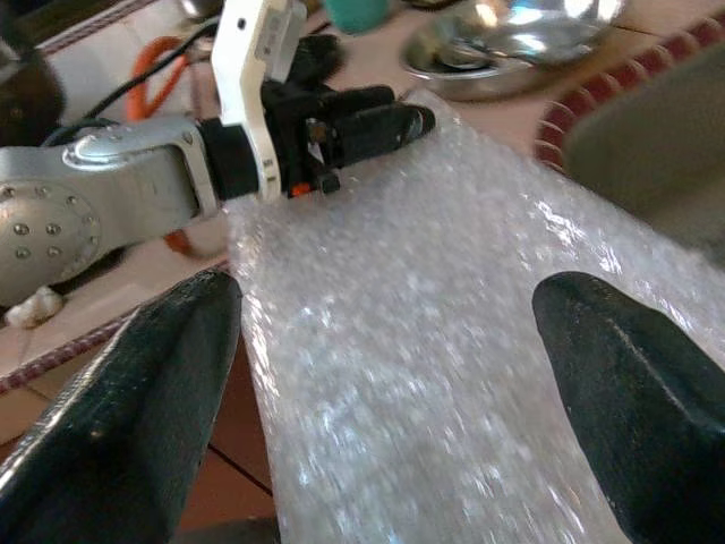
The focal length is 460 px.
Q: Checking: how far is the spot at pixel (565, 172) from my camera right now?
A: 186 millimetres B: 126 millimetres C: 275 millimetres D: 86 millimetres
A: C: 275 millimetres
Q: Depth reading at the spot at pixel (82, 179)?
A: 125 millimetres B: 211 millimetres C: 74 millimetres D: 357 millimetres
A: B: 211 millimetres
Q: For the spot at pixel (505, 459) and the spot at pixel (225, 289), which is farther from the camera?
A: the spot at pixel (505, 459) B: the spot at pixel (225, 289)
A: A: the spot at pixel (505, 459)
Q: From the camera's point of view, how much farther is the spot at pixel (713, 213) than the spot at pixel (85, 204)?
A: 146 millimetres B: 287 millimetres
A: A: 146 millimetres
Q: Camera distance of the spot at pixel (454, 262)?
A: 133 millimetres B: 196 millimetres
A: B: 196 millimetres
